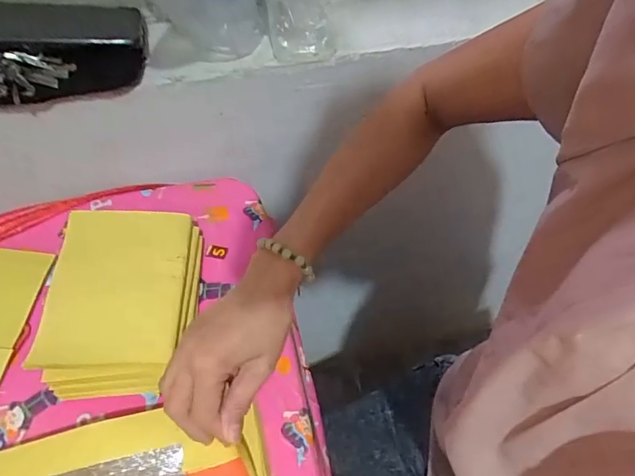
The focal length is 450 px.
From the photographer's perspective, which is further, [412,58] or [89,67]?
[412,58]

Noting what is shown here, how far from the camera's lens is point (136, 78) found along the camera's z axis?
46.6 cm

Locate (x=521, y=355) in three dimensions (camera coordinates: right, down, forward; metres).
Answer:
(0.115, 0.066, 0.254)

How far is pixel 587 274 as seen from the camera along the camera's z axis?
23.5 centimetres

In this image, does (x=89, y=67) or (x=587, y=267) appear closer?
(x=587, y=267)

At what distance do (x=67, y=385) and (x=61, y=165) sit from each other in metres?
0.252

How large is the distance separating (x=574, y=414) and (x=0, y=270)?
0.528 m

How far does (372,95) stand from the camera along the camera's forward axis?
527mm

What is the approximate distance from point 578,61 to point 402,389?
42.6 cm

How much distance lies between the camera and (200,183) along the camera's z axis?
555 mm

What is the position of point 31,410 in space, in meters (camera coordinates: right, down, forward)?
(-0.254, 0.153, 0.400)

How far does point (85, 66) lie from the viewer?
445 mm

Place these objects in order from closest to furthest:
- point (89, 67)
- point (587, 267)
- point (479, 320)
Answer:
point (587, 267) < point (89, 67) < point (479, 320)

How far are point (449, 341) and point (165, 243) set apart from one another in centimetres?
96.8

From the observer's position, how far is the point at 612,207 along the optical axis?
0.241 metres

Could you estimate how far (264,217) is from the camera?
52.7 centimetres

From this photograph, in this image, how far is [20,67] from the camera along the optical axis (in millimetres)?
431

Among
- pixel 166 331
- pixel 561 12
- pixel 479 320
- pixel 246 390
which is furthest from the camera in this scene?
pixel 479 320

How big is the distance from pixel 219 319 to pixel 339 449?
31.5 cm

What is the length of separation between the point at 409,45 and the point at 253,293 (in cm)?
32.7

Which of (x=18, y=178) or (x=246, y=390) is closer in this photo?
(x=246, y=390)

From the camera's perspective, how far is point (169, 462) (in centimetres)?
35.3

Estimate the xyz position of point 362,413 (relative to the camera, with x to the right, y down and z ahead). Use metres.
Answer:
(0.058, 0.225, 0.577)
